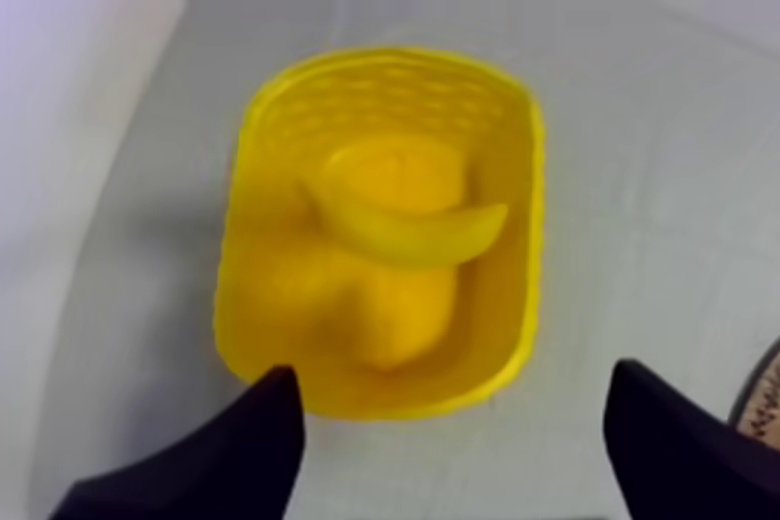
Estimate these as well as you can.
Input: How wide is the basket at x=378, y=292, so I know how far to open the claw, in cm?
Output: 19.1 centimeters.
Input: Taking depth into account, what's the distance between the curved yellow banana at x=432, y=241 and the basket at x=378, y=292, in cm?
Output: 5.7 centimeters.
